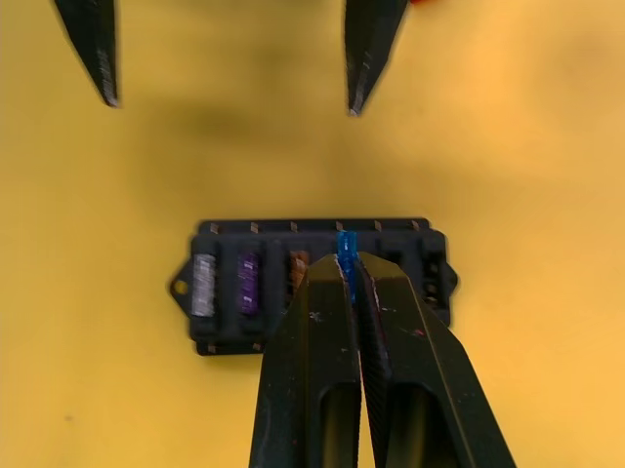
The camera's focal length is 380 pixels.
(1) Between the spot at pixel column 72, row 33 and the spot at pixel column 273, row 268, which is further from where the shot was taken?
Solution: spot at pixel column 273, row 268
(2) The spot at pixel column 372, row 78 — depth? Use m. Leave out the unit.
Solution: 0.116
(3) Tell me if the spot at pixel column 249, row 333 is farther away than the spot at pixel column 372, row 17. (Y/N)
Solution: Y
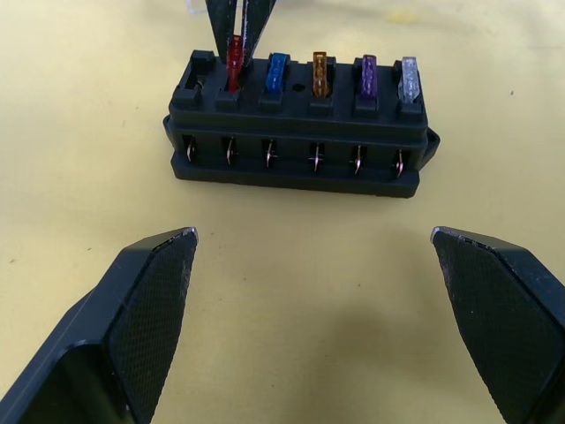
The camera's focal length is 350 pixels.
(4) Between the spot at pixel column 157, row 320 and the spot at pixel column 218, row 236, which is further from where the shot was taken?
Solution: spot at pixel column 218, row 236
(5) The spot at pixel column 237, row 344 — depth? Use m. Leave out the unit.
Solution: 0.108
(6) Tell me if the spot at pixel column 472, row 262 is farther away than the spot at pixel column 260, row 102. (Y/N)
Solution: N
